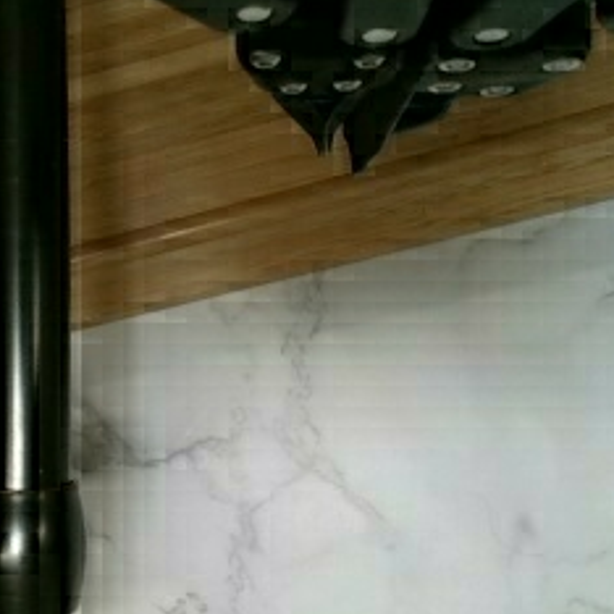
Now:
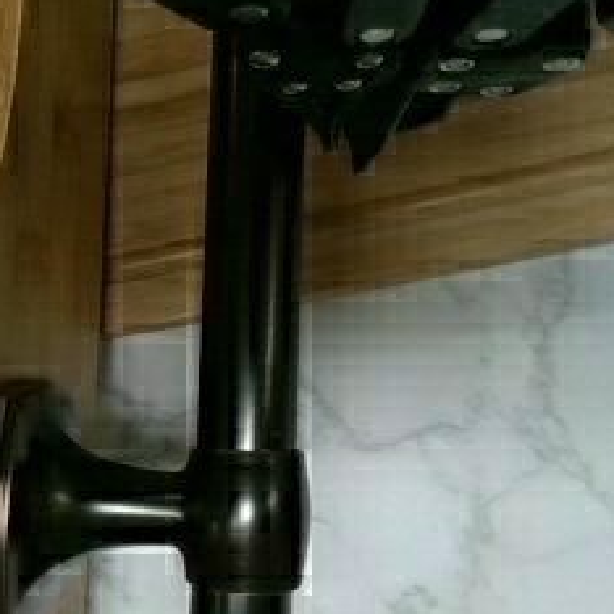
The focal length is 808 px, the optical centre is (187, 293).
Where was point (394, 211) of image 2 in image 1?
[156, 240]
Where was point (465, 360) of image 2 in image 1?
[230, 377]
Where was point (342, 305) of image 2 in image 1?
[117, 330]
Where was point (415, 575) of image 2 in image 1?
[189, 582]
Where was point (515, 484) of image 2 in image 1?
[277, 492]
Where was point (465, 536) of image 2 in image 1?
[233, 543]
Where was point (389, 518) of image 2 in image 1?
[164, 529]
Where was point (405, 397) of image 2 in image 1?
[177, 414]
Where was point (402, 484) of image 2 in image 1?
[176, 496]
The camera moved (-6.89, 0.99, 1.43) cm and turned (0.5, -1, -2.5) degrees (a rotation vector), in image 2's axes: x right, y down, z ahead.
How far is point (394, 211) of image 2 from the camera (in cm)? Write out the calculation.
Same point in image 1: (156, 240)
Lens distortion: small
Corrected for the turn = (156, 240) rotated by (-0.5, 1, 2.5) degrees = (172, 246)
Parallax in x = 172 - 394 = -222 px
Pixels from centre = 172 - 187 = -15 px
Depth = (focal length * move right - pixels from centre * move ahead) / parallax = (808 * (-6.89) - (-15) * 1.43) / (-222) = (-5567.12 - (-21.45)) / (-222) = -5545.67 / (-222) = 25.0 cm
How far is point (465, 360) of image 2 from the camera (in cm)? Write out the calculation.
Same point in image 1: (230, 377)
Lens distortion: small
Corrected for the turn = (230, 377) rotated by (-0.5, 1, 2.5) degrees = (240, 386)
Parallax in x = 240 - 465 = -225 px
Pixels from centre = 240 - 187 = 53 px
Depth = (focal length * move right - pixels from centre * move ahead) / parallax = (808 * (-6.89) - 53 * 1.43) / (-225) = (-5567.12 - 75.79) / (-225) = -5642.91 / (-225) = 25.1 cm
